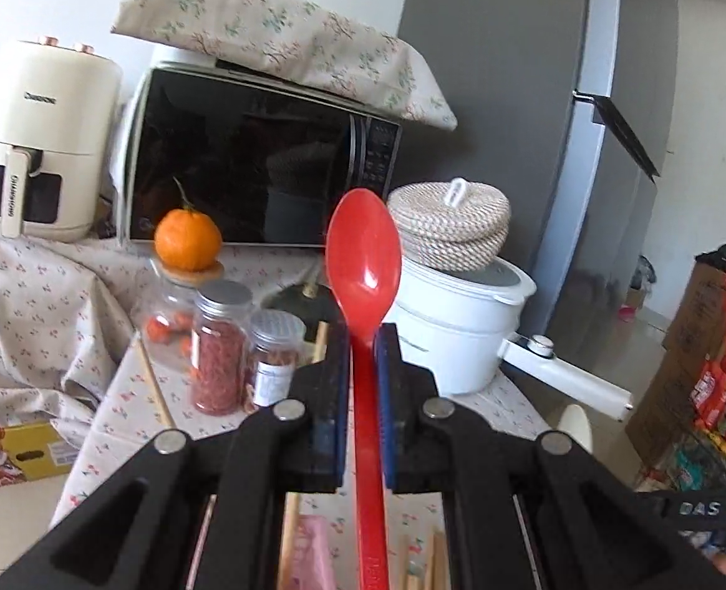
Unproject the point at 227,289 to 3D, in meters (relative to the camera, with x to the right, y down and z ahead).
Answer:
(-0.136, -0.004, 0.373)

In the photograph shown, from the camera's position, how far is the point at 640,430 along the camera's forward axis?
918mm

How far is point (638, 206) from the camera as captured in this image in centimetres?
87.0

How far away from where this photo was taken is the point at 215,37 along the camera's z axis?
0.37 m

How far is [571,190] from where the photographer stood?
1.917ft

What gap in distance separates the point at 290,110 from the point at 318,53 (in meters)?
0.10

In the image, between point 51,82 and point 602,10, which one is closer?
point 51,82

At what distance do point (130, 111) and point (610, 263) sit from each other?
3.483 feet

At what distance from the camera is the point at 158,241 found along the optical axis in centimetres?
39.9

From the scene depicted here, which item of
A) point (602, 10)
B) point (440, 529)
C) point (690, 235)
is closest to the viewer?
point (440, 529)

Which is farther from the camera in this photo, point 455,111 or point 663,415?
point 663,415

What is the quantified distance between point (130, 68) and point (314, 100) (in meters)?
0.43

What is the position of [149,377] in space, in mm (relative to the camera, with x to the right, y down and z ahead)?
(-258, 108, 410)

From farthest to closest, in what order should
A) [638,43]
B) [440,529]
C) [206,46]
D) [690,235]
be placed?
1. [690,235]
2. [638,43]
3. [206,46]
4. [440,529]

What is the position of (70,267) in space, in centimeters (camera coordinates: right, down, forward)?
(-41.3, -2.1, 42.8)

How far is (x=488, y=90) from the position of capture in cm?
68.0

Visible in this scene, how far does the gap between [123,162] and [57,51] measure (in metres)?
0.20

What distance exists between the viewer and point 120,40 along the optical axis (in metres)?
0.53

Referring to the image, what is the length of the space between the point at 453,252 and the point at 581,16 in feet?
1.79

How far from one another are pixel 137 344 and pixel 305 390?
0.47m

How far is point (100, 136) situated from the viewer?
1.473ft

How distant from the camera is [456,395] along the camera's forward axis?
1.801 feet

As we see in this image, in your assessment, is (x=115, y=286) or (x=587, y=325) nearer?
(x=115, y=286)
